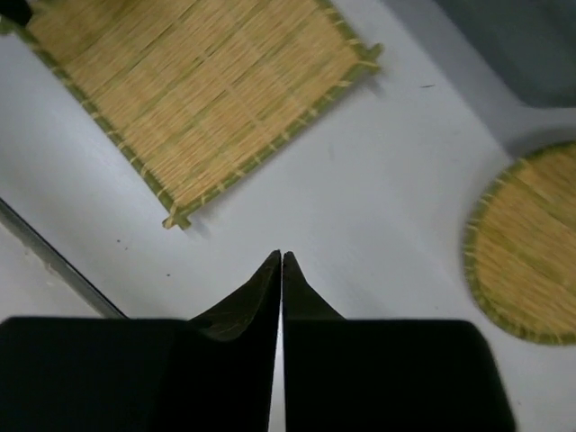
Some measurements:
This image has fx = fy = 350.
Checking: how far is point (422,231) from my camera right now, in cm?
31.5 centimeters from the camera.
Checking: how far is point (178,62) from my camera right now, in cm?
29.4 centimeters from the camera.
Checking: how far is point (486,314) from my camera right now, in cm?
30.6 centimeters from the camera.
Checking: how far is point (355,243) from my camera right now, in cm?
31.8 centimeters from the camera.
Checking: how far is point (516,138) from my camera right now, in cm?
30.0 centimeters from the camera.
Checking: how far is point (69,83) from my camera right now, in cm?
28.9 centimeters from the camera.
